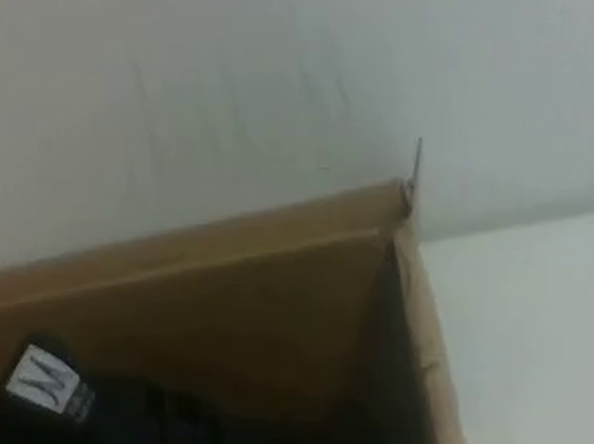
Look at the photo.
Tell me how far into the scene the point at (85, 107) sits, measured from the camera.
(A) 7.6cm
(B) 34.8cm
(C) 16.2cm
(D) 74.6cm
(D)
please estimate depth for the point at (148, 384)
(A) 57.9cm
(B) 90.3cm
(A)
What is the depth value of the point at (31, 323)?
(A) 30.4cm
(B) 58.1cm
(B)
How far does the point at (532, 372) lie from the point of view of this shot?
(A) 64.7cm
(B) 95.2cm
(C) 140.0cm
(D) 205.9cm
(A)
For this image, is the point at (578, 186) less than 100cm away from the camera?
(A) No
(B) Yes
(B)
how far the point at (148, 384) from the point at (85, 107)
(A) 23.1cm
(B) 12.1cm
(A)
